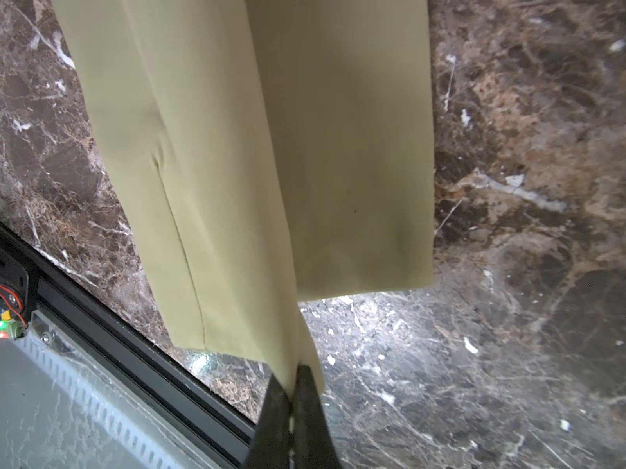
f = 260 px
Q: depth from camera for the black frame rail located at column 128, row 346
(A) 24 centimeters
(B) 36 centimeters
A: (A)
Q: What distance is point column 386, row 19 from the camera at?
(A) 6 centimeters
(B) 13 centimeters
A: (B)
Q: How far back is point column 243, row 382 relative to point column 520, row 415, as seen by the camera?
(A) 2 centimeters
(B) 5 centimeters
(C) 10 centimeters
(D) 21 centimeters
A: (B)
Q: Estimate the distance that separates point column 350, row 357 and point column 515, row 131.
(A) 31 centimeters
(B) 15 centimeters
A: (B)
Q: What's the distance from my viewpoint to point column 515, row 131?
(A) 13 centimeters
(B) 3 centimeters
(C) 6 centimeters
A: (A)
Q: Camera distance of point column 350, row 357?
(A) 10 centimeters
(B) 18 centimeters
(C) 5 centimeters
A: (B)
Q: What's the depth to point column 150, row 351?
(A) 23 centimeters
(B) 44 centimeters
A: (A)
